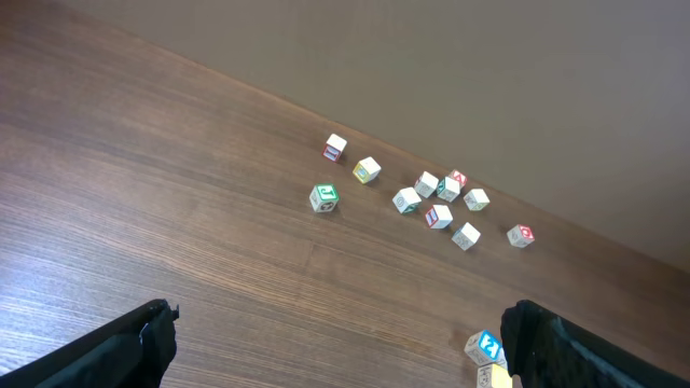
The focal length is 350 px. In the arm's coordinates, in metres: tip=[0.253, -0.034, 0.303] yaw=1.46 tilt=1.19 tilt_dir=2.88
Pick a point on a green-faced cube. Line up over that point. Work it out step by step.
Green-faced cube: at (325, 197)
Spot straight below the gripper: below the picture
Error right in the picture ≈ 0.080 m
Error up in the picture ≈ 0.287 m
Picture right, in the arm's axes = (cos(yaw), sin(yaw)) = (cos(1.46), sin(1.46)) = (0.111, 0.994)
Picture up, in the arm's axes = (-sin(yaw), cos(yaw)) = (-0.994, 0.111)
Move = error right × picture right + error up × picture up = 0.080 × (0.111, 0.994) + 0.287 × (-0.994, 0.111) = (-0.276, 0.111) m
Target = tip + move = (0.253, -0.034) + (-0.276, 0.111) = (-0.023, 0.077) m
Distance to move = √((-0.276)² + 0.111²) = 0.297 m
Lined up before the move (within 0.02 m)? 0.297 ≥ 0.02, so no
